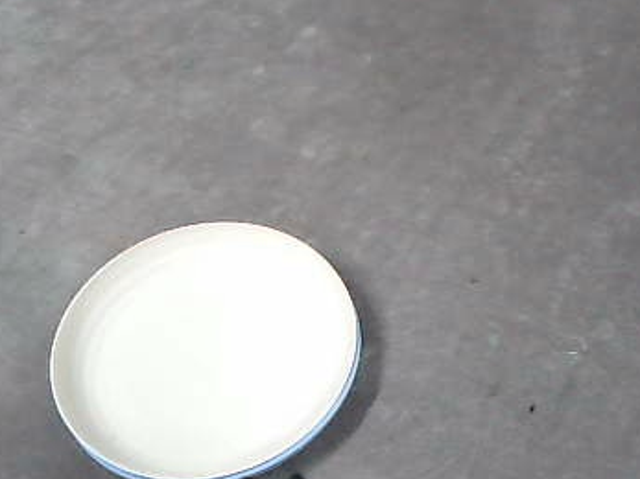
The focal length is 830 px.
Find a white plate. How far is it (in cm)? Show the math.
Position in the image: (205, 352)
Edge pixels: (57, 408), (352, 300)
Size in pixels = sqrt((352 - 57)^2 + (408 - 300)^2) = 314 px
Actual size ≈ 20.1 cm
Depth = focal length * actual size / size in pixels = 830 * 20.1 / 314 = 53.1 cm
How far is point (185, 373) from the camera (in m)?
0.545
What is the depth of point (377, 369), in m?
0.531
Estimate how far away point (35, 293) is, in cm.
64.1
